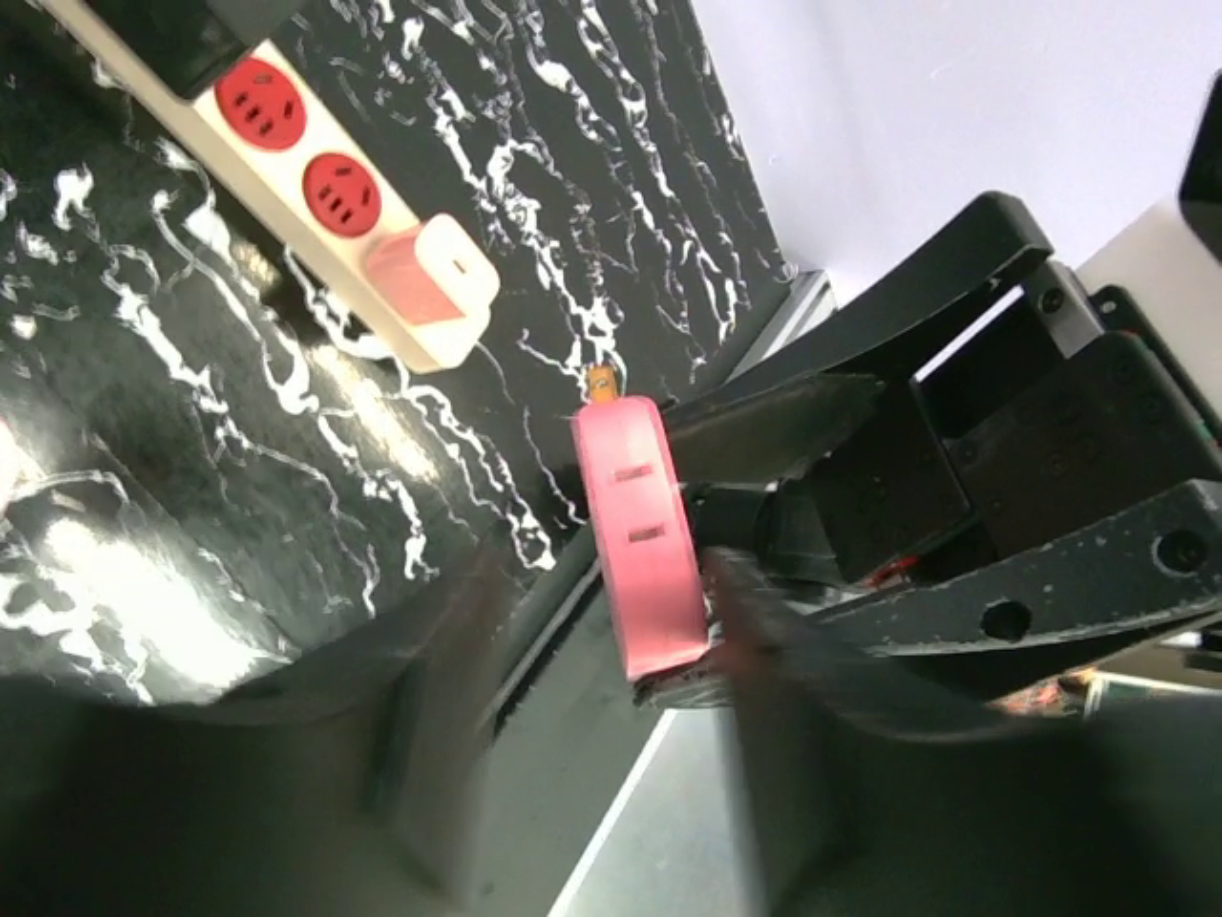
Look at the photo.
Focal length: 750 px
Question: If someone accidentally deleted half the image and the socket strip at (x=417, y=281) vanished, which half went, right or left?
Answer: left

Question: If the image were flipped so that up becomes down, which side of the pale pink power strip at (x=652, y=574) would the socket strip at (x=417, y=281) be on, left or right?
Answer: left

